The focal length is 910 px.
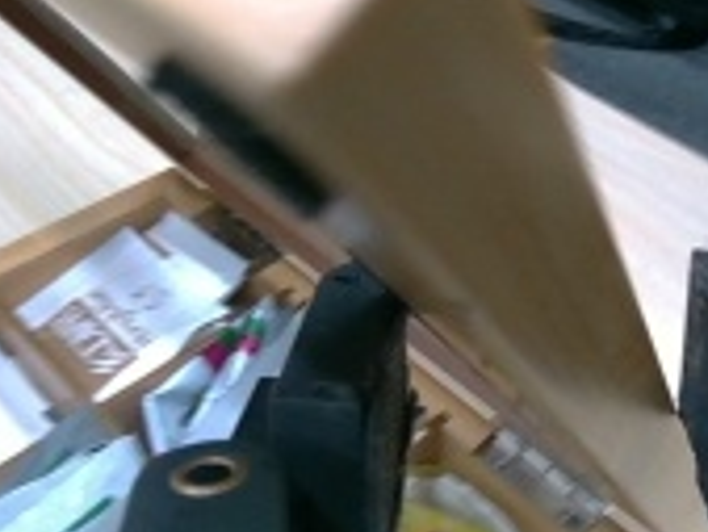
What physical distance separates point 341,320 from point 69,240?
9.85 inches

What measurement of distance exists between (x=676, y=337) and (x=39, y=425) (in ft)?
0.828

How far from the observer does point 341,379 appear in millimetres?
75

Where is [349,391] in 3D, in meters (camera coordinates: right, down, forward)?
(0.000, 0.010, 0.074)

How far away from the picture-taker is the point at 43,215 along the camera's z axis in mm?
441

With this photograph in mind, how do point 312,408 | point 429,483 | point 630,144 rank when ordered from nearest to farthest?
point 312,408 < point 429,483 < point 630,144

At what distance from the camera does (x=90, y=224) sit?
0.325m

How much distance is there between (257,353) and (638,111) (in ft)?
4.880

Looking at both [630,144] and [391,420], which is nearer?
[391,420]

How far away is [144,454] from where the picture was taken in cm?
24.6

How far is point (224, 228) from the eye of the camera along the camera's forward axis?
0.325m

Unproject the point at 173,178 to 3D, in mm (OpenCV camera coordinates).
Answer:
(-64, -32, 342)

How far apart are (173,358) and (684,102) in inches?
61.25

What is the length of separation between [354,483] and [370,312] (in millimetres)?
20

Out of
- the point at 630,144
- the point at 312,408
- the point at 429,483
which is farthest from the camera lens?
the point at 630,144

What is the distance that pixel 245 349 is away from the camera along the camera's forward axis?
0.915 feet

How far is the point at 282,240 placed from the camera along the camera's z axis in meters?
0.312

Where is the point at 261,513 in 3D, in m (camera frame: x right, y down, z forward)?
(-0.006, 0.018, 0.066)

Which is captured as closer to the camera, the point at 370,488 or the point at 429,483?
the point at 370,488

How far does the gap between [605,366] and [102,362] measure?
22.7cm

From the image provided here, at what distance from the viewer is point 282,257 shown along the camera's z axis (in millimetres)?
311

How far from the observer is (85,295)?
1.031 ft
